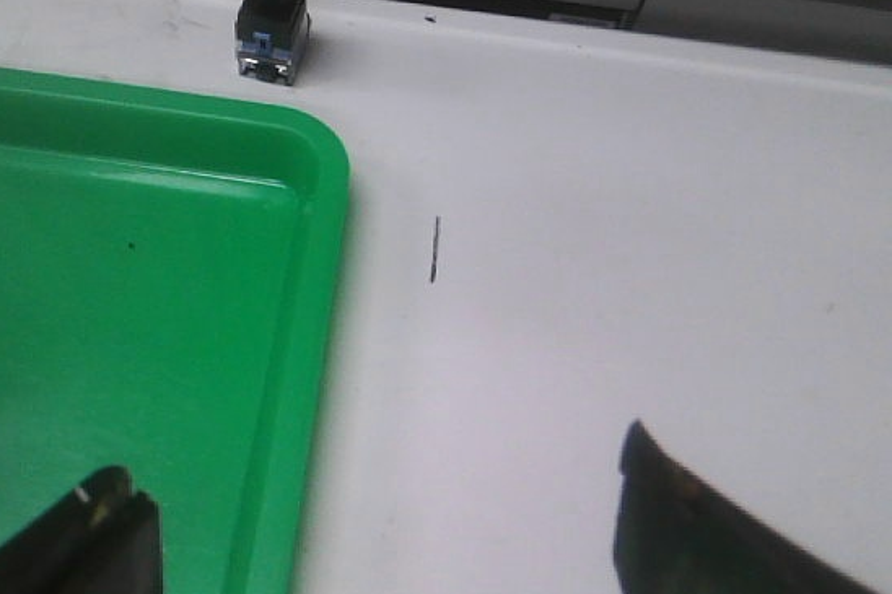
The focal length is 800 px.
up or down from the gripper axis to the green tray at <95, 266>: Down
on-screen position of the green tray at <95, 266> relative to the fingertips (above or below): Above
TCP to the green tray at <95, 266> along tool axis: 0.242 m
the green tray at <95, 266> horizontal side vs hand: Left
